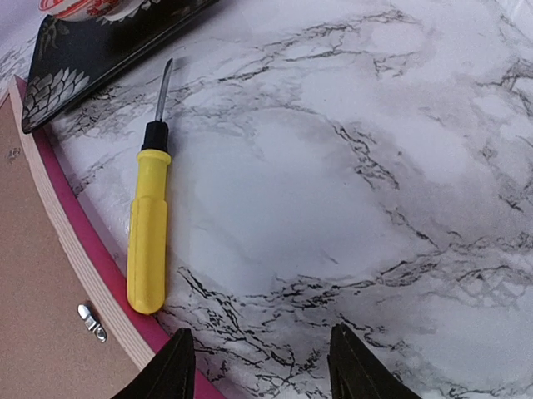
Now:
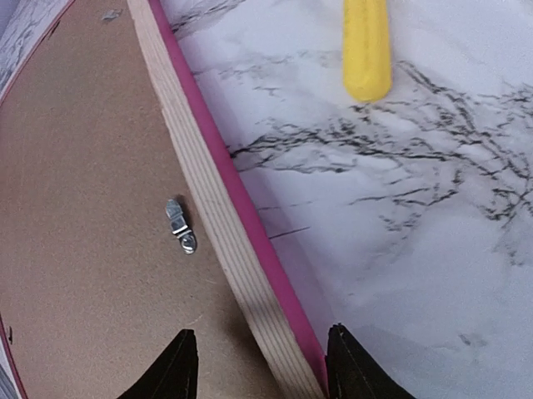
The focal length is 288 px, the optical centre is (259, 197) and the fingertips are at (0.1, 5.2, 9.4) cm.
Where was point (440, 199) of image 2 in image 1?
[212, 380]
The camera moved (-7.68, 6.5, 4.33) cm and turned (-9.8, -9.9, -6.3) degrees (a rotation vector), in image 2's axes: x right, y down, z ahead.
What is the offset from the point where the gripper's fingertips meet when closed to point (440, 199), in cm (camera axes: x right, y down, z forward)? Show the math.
Match in image 1: (212, 380)
Lens distortion: too large to triangulate
Depth ≈ 9.2 cm
Right of the camera ≈ 6.7 cm
Down from the camera ≈ 0.1 cm
From the fingertips = (right, down, depth) - fingertips = (6.7, 0.1, 9.2) - (0.1, 5.2, 9.4) = (6.6, -5.1, -0.2) cm
Between the fingers? no
